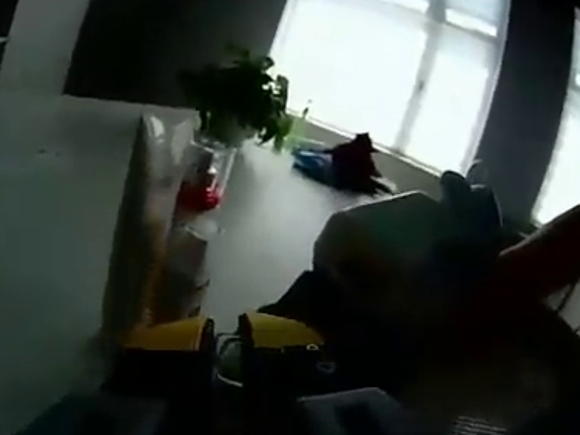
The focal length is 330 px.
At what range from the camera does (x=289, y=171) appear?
106.9cm

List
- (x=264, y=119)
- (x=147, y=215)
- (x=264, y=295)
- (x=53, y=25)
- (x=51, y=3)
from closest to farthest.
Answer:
(x=147, y=215), (x=264, y=295), (x=264, y=119), (x=51, y=3), (x=53, y=25)

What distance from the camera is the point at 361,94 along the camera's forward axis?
2.376 meters

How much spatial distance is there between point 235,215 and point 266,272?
0.171m

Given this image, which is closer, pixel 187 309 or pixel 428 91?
pixel 187 309

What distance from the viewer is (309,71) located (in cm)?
243.9

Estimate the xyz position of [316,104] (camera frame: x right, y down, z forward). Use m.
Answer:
(0.233, -0.885, 2.481)

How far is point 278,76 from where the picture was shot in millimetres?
1102

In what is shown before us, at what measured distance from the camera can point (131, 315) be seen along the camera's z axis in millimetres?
213

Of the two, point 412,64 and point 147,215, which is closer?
point 147,215

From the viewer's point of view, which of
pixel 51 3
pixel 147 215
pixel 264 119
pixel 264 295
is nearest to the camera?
pixel 147 215

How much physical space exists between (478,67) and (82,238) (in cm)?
272.1

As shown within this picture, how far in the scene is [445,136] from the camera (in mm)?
2270

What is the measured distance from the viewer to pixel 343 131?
2423mm

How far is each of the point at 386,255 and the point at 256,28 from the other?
2.762 m

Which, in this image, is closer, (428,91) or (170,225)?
(170,225)

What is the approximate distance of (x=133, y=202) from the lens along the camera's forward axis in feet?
0.578

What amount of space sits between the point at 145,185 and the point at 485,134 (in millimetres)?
2601

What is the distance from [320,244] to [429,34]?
104.11 inches

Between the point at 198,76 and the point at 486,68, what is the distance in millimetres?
2275

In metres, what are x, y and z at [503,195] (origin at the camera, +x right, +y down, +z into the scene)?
(1.712, -0.093, 2.188)

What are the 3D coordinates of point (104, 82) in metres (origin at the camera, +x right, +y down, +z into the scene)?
(-1.917, -1.382, 2.790)

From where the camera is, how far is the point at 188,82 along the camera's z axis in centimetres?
96.1
